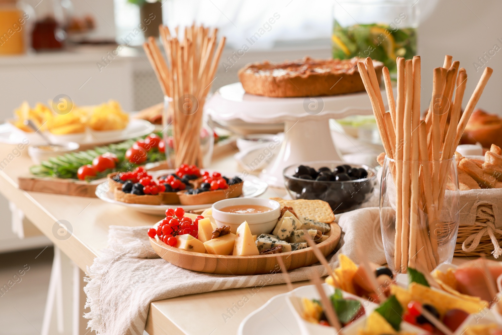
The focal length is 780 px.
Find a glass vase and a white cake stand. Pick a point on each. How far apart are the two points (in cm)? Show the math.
Glass vase: pixel (419, 213), depth: about 88.0 cm
White cake stand: pixel (295, 120), depth: about 127.5 cm
Gap in the image plane: about 17.5 cm
Depth gap = 127.5 - 88.0 = 39.5 cm
Straight-line distance = sqrt(gap in the image plane^2 + depth gap^2) = sqrt(17.5^2 + 39.5^2) = 43.2 cm
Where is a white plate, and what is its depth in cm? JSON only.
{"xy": [248, 191], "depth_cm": 127.4}
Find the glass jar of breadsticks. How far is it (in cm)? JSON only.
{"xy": [420, 160], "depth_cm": 87.2}
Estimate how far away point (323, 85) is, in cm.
135.6
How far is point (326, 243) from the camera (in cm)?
97.3
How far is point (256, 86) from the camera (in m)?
1.410
